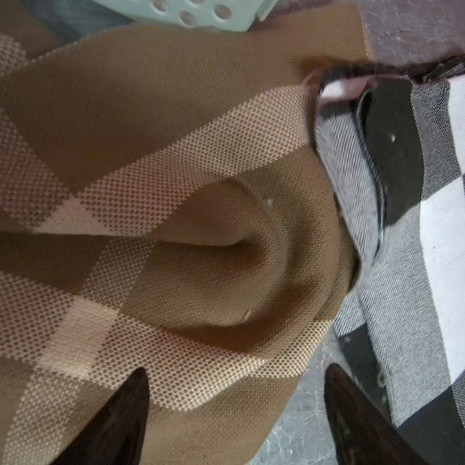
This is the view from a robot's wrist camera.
Sideways distance, fingertips to the tan checked cloth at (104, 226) (millimetres)? Format: JSON Count right as positive.
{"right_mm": -61}

How far is the tan checked cloth in front of your fingers, counting only the gripper's forward direction (millimetres)? Format: JSON
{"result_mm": 44}

by how far is the tan checked cloth above or below the gripper axis in the wrist cam image
(in millimetres) Format: JSON Count up as positive.
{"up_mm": 36}

